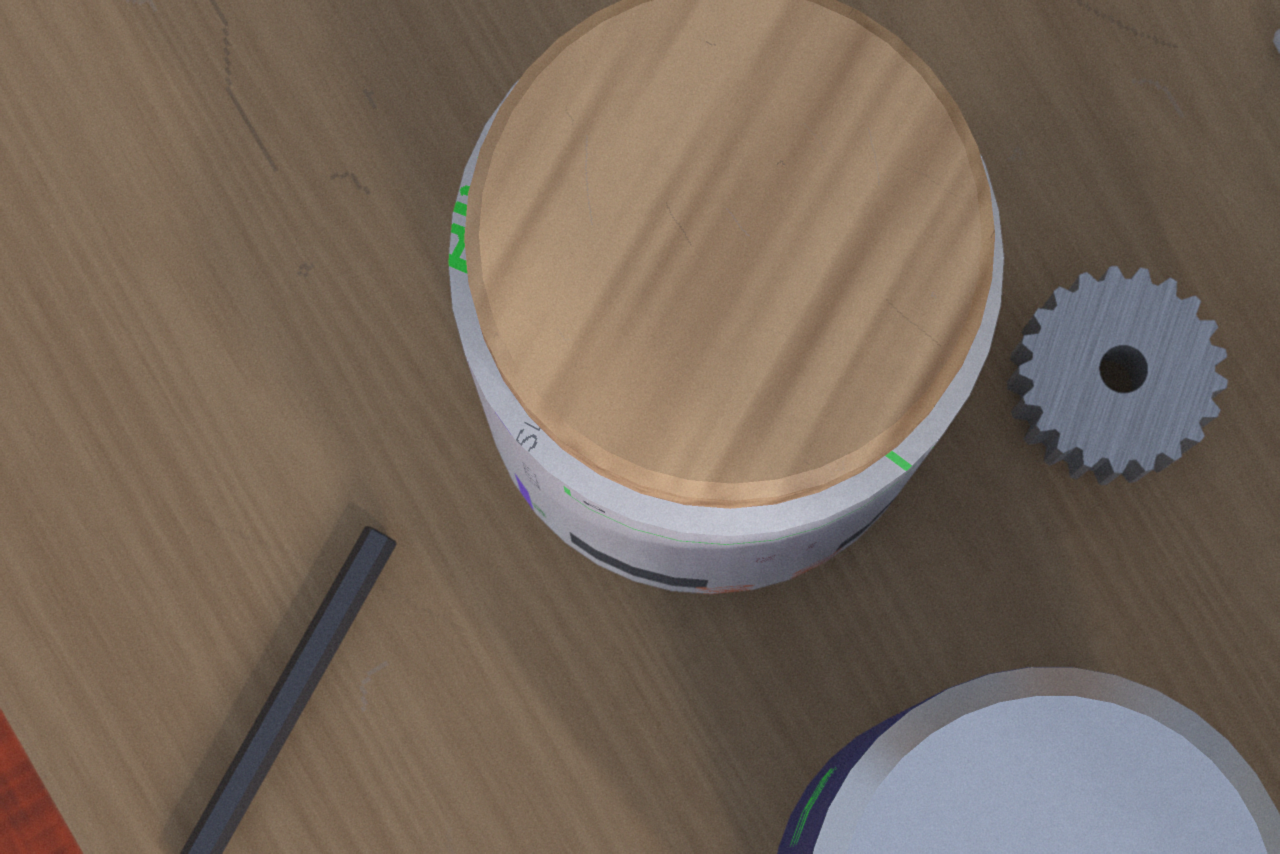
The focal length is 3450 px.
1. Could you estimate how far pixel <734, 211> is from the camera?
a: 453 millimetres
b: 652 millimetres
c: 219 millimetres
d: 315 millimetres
a
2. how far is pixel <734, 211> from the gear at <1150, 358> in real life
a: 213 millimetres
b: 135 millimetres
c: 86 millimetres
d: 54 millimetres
b
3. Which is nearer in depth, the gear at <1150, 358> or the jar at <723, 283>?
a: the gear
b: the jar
b
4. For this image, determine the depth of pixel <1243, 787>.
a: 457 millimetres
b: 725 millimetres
a
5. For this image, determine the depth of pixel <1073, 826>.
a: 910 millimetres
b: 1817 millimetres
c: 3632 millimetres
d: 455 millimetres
d
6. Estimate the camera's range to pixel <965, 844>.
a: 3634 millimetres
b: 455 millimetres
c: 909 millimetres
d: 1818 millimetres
b
